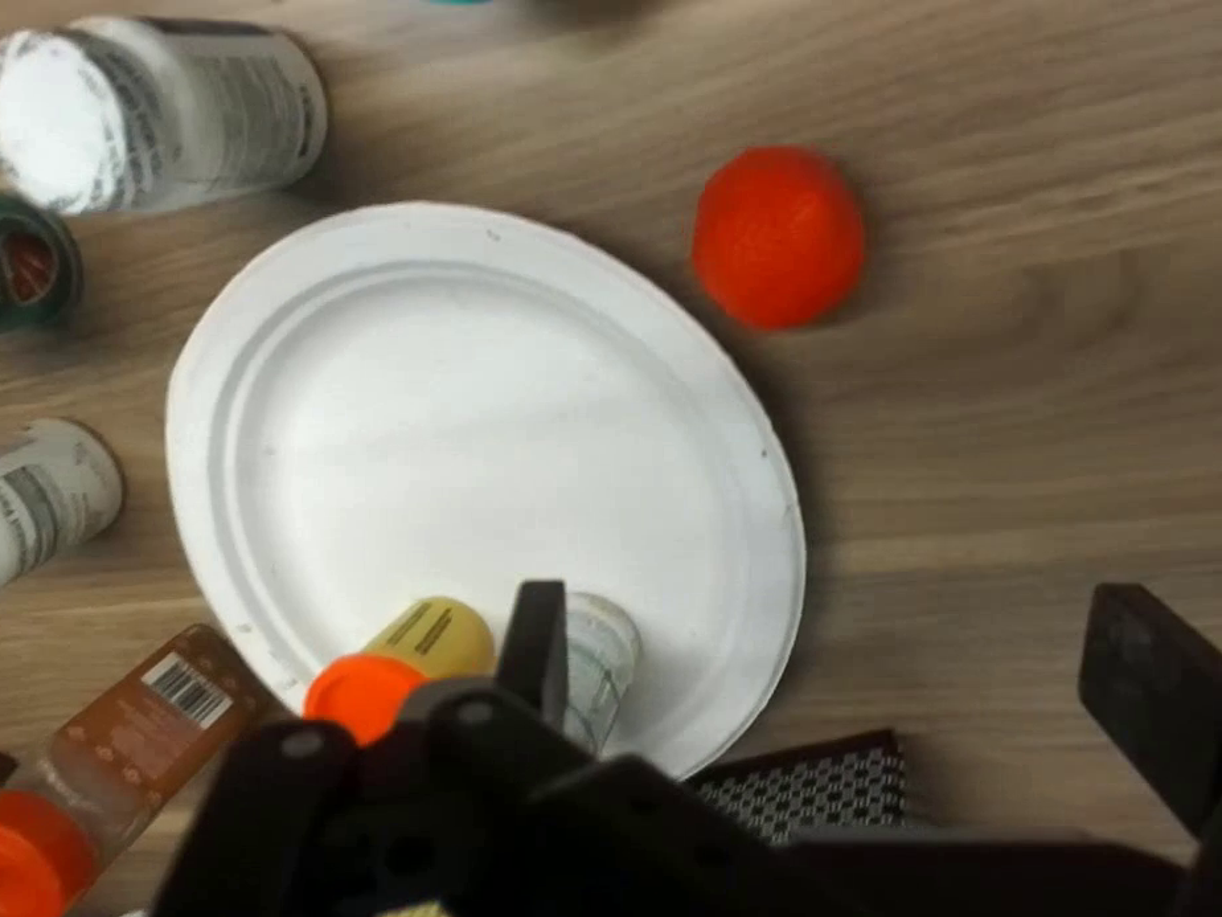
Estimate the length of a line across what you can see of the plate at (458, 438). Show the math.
Real size ≈ 21.2 cm
Edges: (165, 419), (804, 532)
Size in pixels = √((804 − 165)² + (532 − 419)²) = 649 px
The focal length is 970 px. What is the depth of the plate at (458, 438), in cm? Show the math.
Depth = focal length × real size / size in pixels = 970 × 21.2 / 649 = 31.7 cm
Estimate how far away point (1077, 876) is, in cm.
9.1
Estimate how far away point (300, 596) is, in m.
0.355
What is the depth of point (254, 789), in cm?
9.9
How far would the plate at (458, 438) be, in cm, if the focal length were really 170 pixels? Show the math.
Depth = focal length × real size / size in pixels = 170 × 21.2 / 649 = 5.6 cm
